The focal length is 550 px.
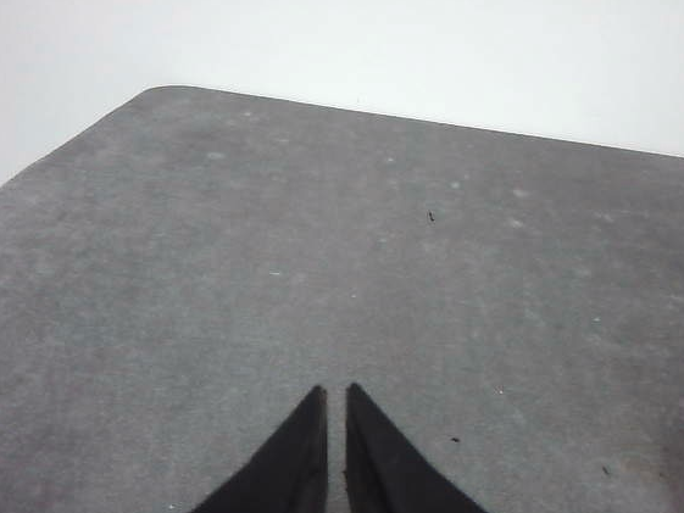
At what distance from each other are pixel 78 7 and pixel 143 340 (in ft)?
1.79

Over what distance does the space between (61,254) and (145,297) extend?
0.08 meters

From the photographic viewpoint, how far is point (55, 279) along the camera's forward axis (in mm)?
344

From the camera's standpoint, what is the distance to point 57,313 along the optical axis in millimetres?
317

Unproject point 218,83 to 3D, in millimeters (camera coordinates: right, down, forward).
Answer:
(-158, -223, 718)

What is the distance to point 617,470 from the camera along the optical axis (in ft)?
0.89

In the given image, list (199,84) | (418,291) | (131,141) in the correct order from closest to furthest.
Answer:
(418,291), (131,141), (199,84)

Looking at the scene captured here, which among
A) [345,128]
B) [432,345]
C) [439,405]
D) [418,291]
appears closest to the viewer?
[439,405]

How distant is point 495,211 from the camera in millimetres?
513

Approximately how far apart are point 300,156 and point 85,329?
315 mm

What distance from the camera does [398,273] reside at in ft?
1.31

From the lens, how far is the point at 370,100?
0.72 metres

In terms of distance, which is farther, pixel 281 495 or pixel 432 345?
pixel 432 345

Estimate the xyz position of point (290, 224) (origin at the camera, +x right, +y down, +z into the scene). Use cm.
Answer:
(-4.1, -2.5, 44.3)

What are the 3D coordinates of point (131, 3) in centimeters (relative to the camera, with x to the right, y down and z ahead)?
(-25.3, -30.4, 67.1)

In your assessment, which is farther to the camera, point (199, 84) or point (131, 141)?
point (199, 84)

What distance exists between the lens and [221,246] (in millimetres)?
401

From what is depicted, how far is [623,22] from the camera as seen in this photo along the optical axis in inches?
25.69

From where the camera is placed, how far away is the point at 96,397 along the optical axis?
268 millimetres

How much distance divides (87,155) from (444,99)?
432 mm

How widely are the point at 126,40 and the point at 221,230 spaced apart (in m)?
0.41

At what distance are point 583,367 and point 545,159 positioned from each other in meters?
0.38

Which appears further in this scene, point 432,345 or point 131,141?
point 131,141
